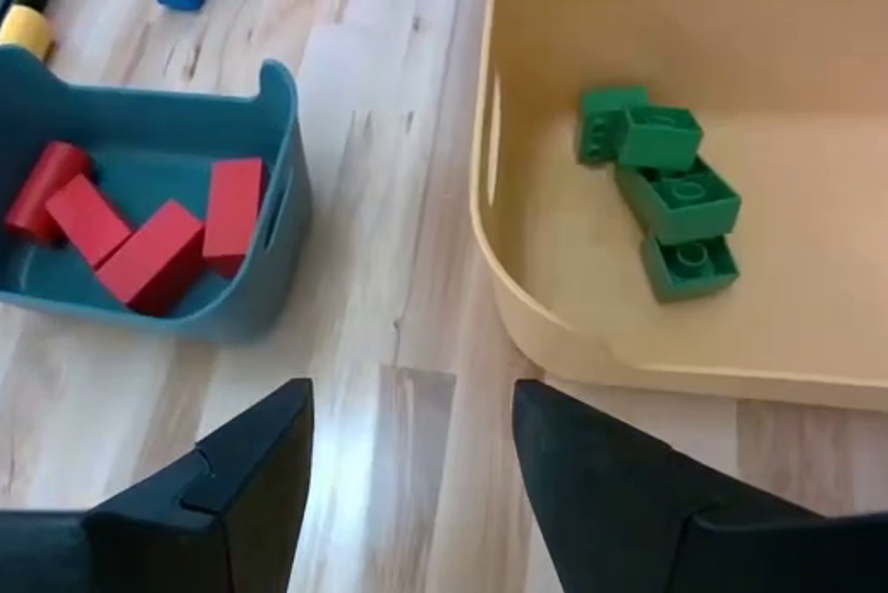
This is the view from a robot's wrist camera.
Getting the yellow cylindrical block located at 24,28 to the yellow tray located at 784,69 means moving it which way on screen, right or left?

right

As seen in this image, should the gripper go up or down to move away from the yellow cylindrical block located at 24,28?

down

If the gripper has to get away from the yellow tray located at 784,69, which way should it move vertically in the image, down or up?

down

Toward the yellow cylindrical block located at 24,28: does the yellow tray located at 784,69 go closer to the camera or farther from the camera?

farther

